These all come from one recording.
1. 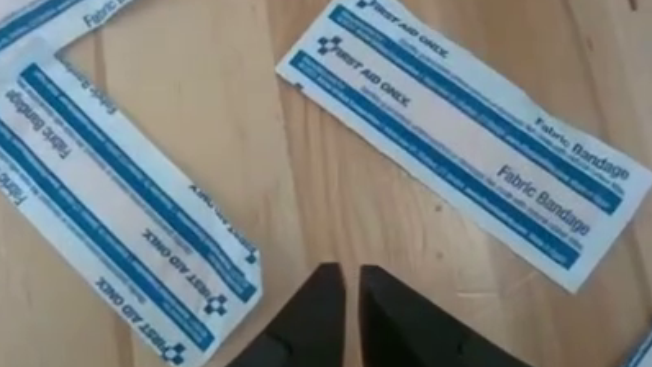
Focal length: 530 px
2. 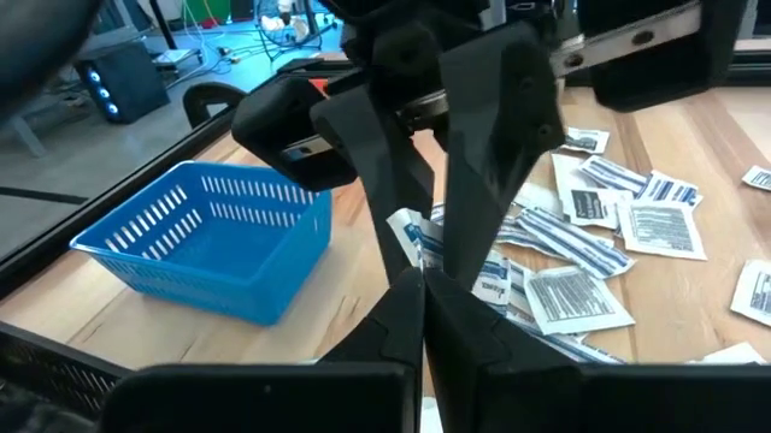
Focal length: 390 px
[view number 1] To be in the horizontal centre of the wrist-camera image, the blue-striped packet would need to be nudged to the left.
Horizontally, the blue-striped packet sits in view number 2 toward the right.
